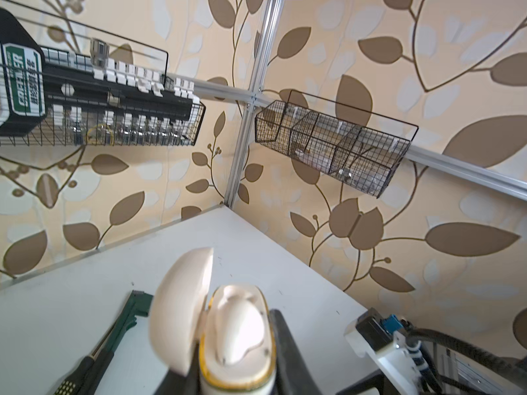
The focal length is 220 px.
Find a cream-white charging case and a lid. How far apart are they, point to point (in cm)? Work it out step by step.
Cream-white charging case: at (231, 331), depth: about 6.5 cm
Lid: at (178, 303), depth: about 7.1 cm
Offset in the image plane: about 1.8 cm
Depth offset = 7.1 - 6.5 = 0.6 cm
Straight-line distance = sqrt(offset in the image plane^2 + depth offset^2) = sqrt(1.8^2 + 0.6^2) = 1.9 cm
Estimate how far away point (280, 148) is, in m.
0.68
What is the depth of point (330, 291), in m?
0.66
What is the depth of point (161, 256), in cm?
61.8
